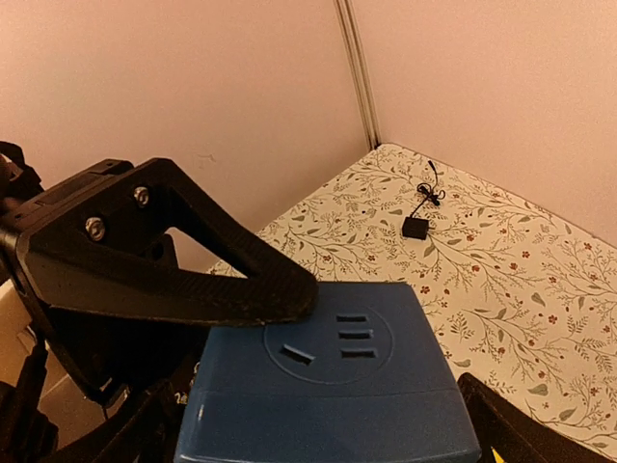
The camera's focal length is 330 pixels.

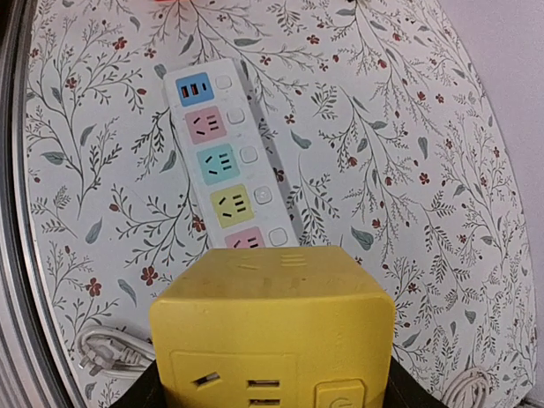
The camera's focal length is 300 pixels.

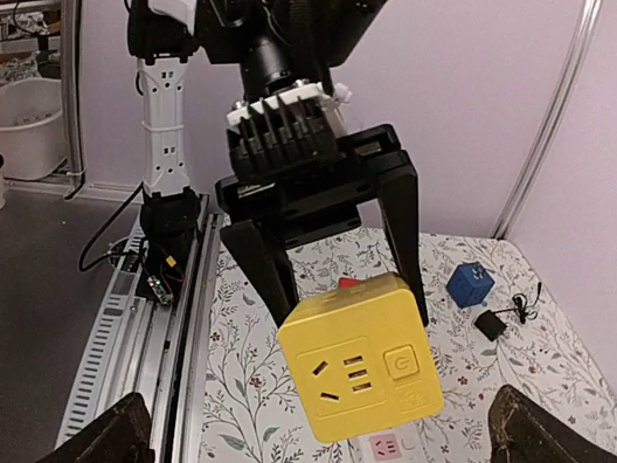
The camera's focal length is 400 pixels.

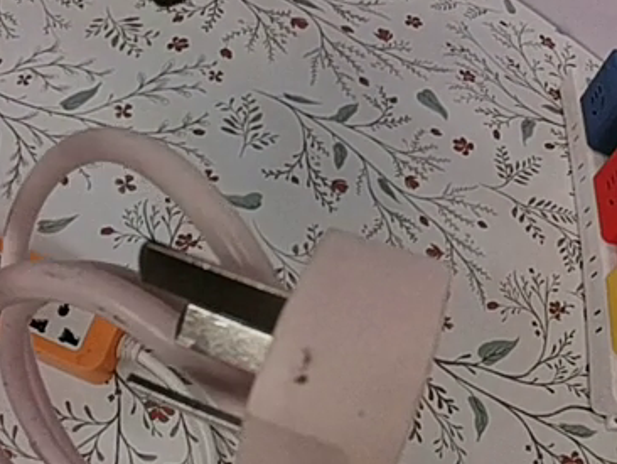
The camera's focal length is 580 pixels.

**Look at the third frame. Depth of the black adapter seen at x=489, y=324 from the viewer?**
63.6cm

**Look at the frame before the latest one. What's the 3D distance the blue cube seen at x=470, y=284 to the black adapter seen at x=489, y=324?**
7.9cm

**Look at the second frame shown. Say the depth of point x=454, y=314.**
34.7cm

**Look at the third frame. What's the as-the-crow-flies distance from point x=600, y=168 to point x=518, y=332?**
36.8cm

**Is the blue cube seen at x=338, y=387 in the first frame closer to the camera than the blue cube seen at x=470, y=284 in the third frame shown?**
yes

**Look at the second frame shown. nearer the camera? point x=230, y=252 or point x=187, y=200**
point x=230, y=252

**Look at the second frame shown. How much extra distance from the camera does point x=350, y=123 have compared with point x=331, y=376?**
28.6cm

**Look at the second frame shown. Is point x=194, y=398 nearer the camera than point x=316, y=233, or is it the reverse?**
point x=194, y=398

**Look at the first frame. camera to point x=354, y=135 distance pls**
90.0cm

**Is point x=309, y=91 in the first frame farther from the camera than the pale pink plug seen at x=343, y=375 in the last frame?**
yes

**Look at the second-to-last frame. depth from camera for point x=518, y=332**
66.0cm

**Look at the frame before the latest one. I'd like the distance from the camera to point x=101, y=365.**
46.1cm

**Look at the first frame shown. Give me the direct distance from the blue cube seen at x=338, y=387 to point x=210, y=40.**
67.2cm

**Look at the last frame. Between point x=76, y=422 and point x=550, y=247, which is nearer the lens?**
point x=76, y=422

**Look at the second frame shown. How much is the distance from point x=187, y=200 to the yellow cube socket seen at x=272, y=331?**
25.2cm

